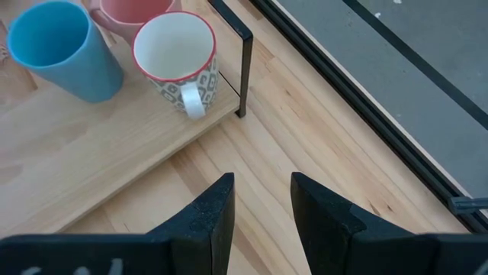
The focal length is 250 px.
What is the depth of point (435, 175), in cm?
35.8
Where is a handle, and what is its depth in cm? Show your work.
Pixel: (191, 95)
Edges: (187, 84), (198, 118)
Span in the image = sqrt((198 - 187)**2 + (118 - 84)**2) = 36 px
Actual span ~ 3.7 cm
Depth = focal length * actual span / span in the image = 250 * 3.7 / 36 = 25.7 cm
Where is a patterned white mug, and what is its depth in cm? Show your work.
Pixel: (173, 46)
Edges: (155, 86), (214, 35)
Span in the image = sqrt((214 - 155)**2 + (86 - 35)**2) = 78 px
Actual span ~ 7.9 cm
Depth = focal length * actual span / span in the image = 250 * 7.9 / 78 = 25.3 cm
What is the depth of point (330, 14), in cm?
153.4
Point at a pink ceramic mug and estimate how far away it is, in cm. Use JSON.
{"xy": [119, 15], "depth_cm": 29.7}
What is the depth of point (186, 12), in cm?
26.3
